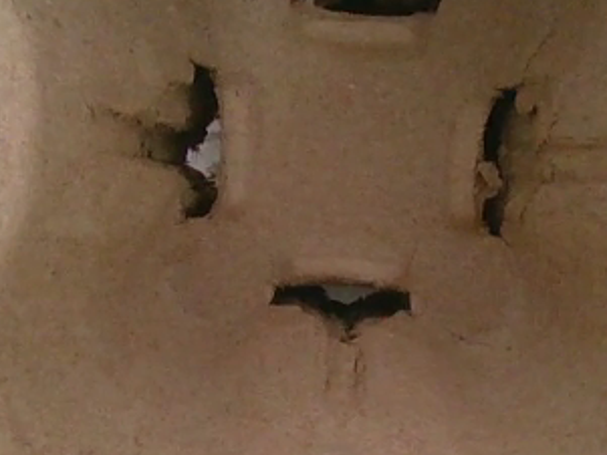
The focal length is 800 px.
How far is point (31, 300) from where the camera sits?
0.095 meters

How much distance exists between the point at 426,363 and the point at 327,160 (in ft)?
0.114

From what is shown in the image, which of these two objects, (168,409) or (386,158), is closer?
(168,409)

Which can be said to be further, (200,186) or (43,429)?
(200,186)

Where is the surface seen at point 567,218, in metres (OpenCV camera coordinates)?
(0.036, -0.001, 0.109)

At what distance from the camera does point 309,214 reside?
4.90 inches

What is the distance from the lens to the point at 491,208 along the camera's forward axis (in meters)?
0.126

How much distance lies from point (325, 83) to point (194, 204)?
2.7 cm

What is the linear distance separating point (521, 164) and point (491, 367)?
3.1 cm

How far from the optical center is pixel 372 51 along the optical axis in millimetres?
122

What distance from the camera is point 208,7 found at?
0.395 feet

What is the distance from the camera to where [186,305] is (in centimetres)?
11.9

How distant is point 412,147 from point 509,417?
44 mm

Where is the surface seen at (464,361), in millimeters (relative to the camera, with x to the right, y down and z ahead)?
(24, 20, 115)

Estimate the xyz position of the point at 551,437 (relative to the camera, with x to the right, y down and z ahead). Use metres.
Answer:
(0.032, 0.027, 0.100)

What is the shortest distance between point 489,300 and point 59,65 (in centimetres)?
7.0

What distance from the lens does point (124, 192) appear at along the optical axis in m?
0.109

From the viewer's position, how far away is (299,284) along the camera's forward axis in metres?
0.126

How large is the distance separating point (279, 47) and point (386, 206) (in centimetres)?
2.9

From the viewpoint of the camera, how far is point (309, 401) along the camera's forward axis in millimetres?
102

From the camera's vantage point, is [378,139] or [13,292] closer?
[13,292]
